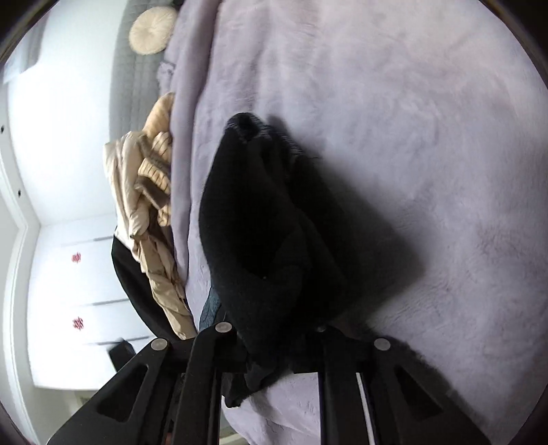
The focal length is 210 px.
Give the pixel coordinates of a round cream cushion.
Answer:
(152,30)

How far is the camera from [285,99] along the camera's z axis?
0.367 ft

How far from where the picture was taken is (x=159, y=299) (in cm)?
62.5

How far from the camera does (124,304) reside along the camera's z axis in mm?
1520

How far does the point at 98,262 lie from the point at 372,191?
2.31 meters

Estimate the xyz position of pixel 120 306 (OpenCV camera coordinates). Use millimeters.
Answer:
(-1355, 665, 1496)

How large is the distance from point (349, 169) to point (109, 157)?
753mm

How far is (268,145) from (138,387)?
0.410 feet

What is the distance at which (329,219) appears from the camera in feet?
0.32

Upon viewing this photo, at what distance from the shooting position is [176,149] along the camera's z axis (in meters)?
0.33

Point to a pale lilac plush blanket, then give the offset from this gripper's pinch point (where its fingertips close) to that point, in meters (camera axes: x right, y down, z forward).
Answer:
[393, 119], offset (0.045, -0.079, -0.069)

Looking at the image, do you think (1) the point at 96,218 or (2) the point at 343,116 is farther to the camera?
(1) the point at 96,218

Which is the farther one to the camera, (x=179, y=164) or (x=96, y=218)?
(x=96, y=218)

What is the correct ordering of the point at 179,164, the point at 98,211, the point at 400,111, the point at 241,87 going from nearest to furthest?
the point at 400,111
the point at 241,87
the point at 179,164
the point at 98,211

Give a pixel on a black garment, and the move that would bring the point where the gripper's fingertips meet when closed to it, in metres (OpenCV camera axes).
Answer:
(136, 284), offset (-0.464, 0.142, 0.493)

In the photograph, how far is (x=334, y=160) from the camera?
92 mm

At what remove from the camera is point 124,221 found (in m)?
0.55

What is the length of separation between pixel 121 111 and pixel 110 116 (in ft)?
0.35

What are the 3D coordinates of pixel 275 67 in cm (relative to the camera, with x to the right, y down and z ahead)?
(0.5, -11.2, 11.0)

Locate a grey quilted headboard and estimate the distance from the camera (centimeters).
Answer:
(126,85), 98.1 centimeters

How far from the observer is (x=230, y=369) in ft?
0.22
